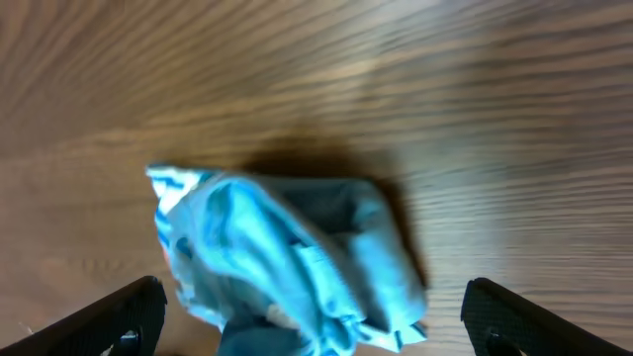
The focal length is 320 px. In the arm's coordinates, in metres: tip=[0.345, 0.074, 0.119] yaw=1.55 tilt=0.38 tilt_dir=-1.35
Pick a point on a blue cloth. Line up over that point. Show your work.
Blue cloth: pixel (293, 271)
Going straight down, the gripper lands at: (390, 138)
Offset right in the image ≈ -0.035 m
Offset up in the image ≈ -0.058 m
Image right, in the arm's axes = (cos(yaw), sin(yaw)) = (cos(1.55), sin(1.55)) = (0.021, 1.000)
Image up, in the arm's axes = (-sin(yaw), cos(yaw)) = (-1.000, 0.021)
Move = offset right * image right + offset up * image up = -0.035 * (0.021, 1.000) + (-0.058) * (-1.000, 0.021) = (0.057, -0.036) m
Goal = tip + move = (0.345, 0.074) + (0.057, -0.036) = (0.402, 0.038) m
Distance to move = sqrt(0.057^2 + (-0.036)^2) = 0.067 m
Lined up to begin with (within 0.02 m)? 0.067 >= 0.02, so no
